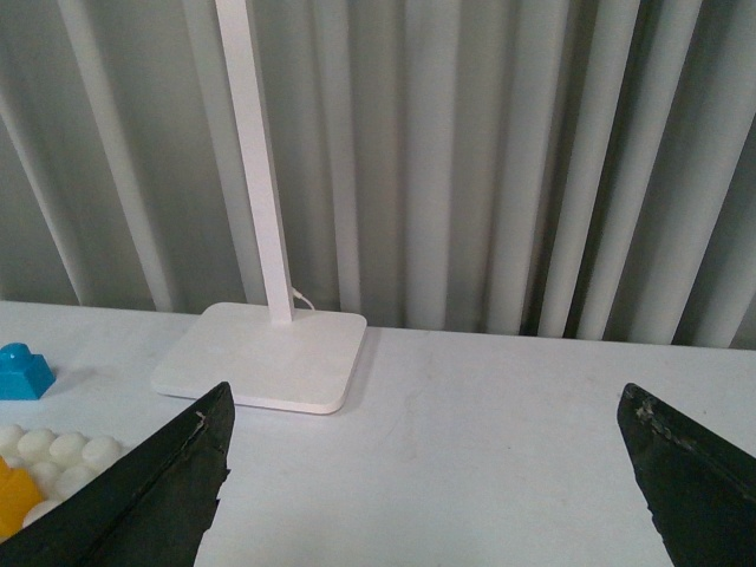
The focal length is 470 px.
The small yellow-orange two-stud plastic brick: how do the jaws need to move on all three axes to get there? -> Left by 25.9 centimeters; down by 21.8 centimeters; forward by 13.3 centimeters
